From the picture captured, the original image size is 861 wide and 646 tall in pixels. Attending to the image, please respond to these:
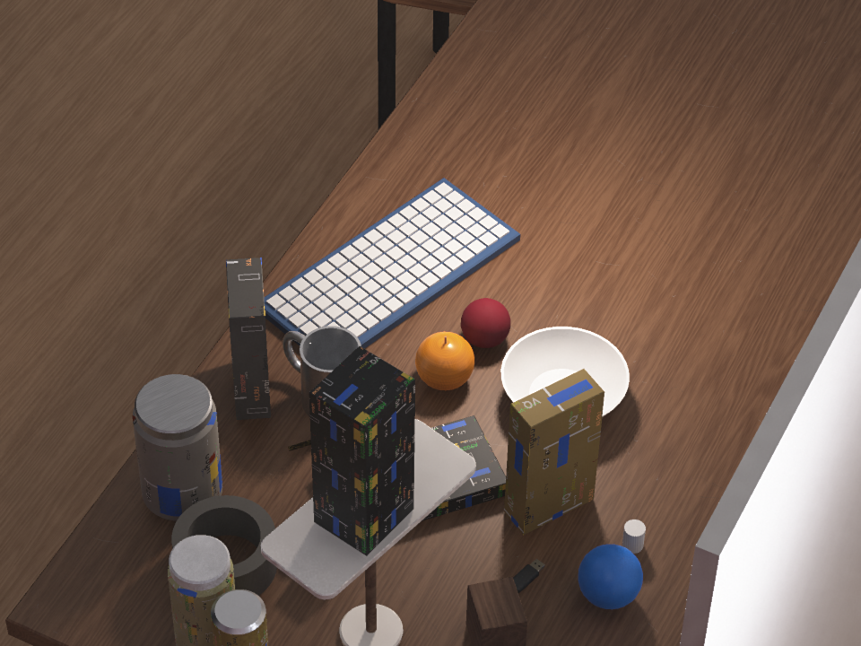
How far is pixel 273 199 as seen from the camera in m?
3.94

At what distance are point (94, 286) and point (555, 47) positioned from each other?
41.84 inches

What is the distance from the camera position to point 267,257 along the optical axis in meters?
3.85

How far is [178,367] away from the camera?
3.69m

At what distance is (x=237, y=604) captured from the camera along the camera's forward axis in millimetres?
2306

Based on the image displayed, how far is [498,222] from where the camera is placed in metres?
2.82

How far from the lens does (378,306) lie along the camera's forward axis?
2732mm

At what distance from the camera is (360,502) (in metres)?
2.19

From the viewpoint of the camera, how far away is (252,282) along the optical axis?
254.5cm

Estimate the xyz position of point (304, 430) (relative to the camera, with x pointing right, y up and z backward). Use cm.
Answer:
(-13.8, -11.8, -262.6)

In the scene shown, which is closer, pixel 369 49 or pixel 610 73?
pixel 610 73

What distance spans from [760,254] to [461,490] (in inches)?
20.34

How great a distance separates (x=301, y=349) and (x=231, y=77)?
162.9 centimetres

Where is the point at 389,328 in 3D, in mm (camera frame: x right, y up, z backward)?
(-46, -7, -2720)

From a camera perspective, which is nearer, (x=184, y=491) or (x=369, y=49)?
(x=184, y=491)

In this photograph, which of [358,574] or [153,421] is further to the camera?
[153,421]

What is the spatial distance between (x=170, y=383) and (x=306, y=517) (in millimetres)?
276
